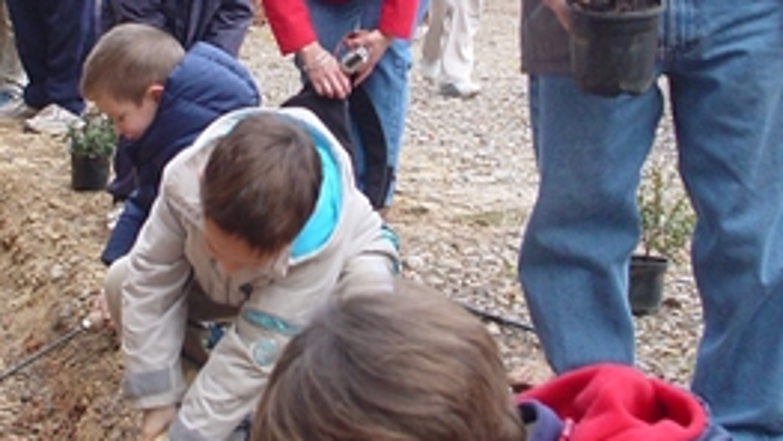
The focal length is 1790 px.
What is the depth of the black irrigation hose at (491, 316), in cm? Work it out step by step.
Opposite edges: (462, 307), (536, 334)
Actual size ≈ 22.7 cm
Size in the image = √((536 - 462)² + (334 - 307)²) = 79 px
Depth = focal length × actual size / size in the image = 1790 × 22.7 / 79 = 514.3 cm
